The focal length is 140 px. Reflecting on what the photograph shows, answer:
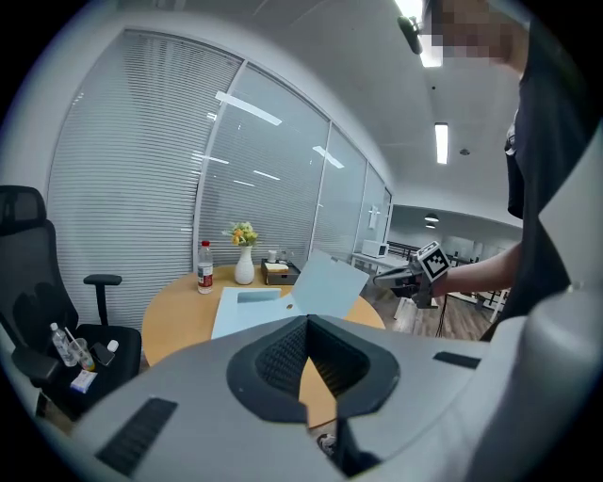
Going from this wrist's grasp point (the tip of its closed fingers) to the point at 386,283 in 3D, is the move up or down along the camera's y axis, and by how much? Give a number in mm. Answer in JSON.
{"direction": "down", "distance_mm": 57}

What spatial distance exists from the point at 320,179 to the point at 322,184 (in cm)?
6.6

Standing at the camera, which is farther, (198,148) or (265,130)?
(265,130)

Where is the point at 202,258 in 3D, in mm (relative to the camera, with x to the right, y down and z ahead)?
(-408, 68, 503)

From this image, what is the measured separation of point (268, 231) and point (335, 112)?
1.74 metres

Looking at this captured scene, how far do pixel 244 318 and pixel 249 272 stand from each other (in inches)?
11.33

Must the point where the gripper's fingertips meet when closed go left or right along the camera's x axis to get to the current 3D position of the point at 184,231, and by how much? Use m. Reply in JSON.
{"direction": "left", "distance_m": 0.755}

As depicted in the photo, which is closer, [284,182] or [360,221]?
[284,182]

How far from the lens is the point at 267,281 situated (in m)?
0.73

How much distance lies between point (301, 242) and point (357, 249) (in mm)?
1344

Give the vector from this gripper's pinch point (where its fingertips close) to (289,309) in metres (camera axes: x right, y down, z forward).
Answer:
(-0.061, 0.218, 0.425)

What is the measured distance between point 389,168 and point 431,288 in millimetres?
3750

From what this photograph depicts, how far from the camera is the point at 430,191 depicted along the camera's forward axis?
2.71 m

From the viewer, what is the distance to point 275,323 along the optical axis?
0.293ft

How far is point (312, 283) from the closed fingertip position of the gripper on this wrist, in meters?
0.44

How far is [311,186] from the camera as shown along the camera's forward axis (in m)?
1.38

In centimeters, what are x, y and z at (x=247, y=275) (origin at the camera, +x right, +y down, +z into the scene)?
(-28.3, 17.2, 68.4)

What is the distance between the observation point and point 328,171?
1.50 m

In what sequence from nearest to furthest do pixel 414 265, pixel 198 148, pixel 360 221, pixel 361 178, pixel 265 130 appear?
pixel 414 265 < pixel 198 148 < pixel 265 130 < pixel 361 178 < pixel 360 221

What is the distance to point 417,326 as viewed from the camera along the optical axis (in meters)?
1.45

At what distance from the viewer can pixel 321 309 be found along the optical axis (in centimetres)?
42.6

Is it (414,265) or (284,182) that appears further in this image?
(284,182)

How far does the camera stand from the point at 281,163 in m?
1.10

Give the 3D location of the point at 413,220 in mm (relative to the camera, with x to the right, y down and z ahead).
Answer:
(3434, -654, 3764)

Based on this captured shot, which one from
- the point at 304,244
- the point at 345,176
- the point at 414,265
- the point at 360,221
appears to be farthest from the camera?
the point at 360,221

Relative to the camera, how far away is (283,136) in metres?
1.05

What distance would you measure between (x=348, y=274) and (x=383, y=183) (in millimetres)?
3180
